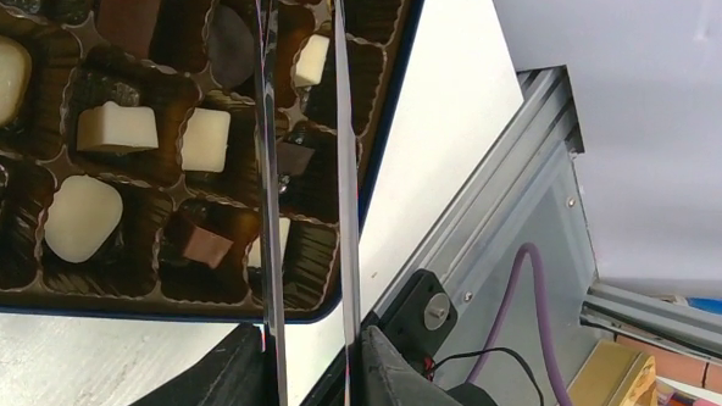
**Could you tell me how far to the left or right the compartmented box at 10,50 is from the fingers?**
left by 10.6 cm

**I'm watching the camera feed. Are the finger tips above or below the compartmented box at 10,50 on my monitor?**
below

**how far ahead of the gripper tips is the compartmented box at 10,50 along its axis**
approx. 9.0 cm

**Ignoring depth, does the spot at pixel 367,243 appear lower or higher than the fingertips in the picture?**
higher

